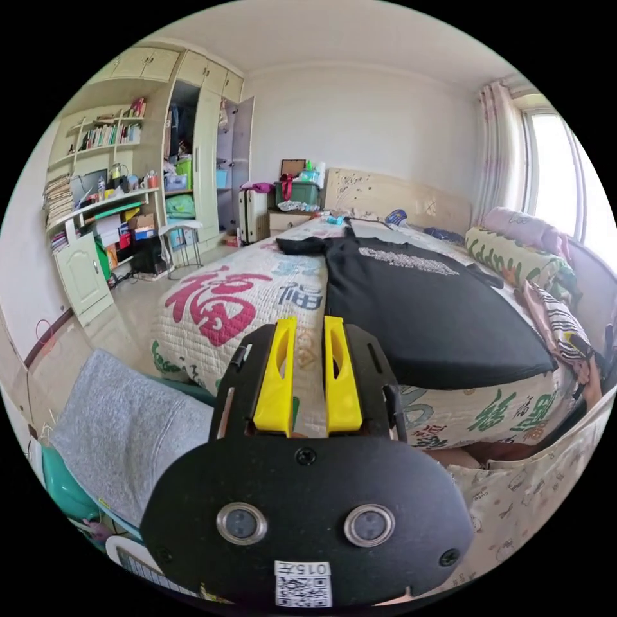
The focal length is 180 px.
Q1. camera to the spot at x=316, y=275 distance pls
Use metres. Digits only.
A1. 0.598

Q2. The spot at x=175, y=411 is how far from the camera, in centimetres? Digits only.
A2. 31.8

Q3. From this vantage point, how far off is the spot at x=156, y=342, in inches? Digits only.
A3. 15.8

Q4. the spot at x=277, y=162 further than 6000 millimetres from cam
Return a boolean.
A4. false

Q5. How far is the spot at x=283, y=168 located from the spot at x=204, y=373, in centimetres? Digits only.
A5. 370.3

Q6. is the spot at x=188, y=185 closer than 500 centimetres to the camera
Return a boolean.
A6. true

